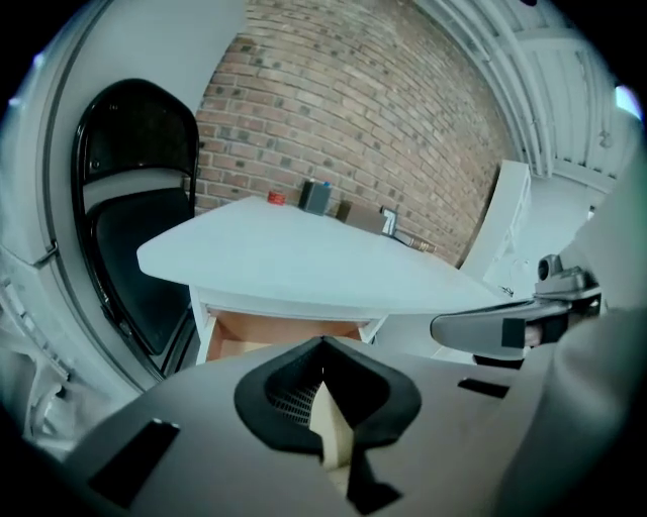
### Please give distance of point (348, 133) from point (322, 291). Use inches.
Just about 29.0 in.

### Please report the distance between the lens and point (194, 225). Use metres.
The camera is 0.160 m from point (194, 225).

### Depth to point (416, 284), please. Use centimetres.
I'd say 23.7 cm.

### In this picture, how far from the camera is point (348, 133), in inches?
I'd say 22.1 in.

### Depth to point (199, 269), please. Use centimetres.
9.9 cm or so.

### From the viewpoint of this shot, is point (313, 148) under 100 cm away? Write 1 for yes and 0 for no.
1

